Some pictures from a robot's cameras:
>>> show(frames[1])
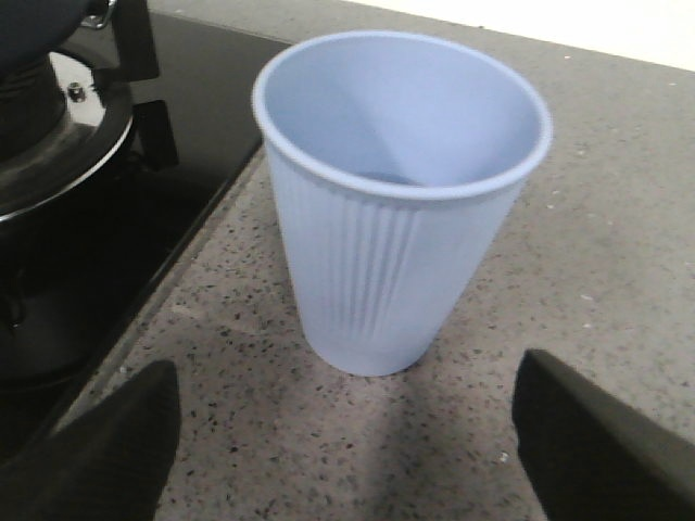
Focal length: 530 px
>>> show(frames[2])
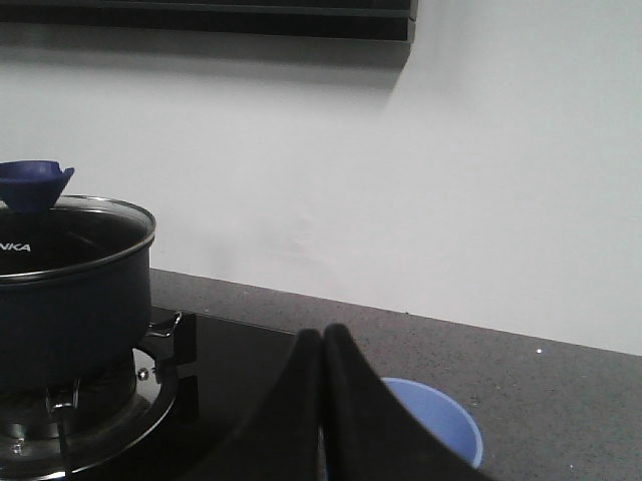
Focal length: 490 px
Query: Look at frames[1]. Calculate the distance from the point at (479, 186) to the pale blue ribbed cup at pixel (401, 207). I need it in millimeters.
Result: ~20mm
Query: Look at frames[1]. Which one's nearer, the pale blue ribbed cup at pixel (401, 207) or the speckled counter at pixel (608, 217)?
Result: the pale blue ribbed cup
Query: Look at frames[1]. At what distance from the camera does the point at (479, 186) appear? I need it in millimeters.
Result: ~128mm
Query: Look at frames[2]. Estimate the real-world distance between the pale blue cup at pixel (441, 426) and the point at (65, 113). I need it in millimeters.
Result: ~592mm
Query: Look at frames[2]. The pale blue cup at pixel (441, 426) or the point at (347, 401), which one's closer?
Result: the point at (347, 401)
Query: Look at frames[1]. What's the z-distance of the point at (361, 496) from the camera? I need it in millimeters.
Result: ~177mm
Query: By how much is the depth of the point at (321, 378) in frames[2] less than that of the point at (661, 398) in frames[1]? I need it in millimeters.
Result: 123mm
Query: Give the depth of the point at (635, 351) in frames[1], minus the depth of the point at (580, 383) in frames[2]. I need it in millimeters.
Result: -250mm
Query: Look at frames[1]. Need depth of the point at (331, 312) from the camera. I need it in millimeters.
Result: ~175mm
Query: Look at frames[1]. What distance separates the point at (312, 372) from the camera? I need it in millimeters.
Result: ~206mm
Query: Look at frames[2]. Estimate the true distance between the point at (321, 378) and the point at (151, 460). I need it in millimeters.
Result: ~322mm
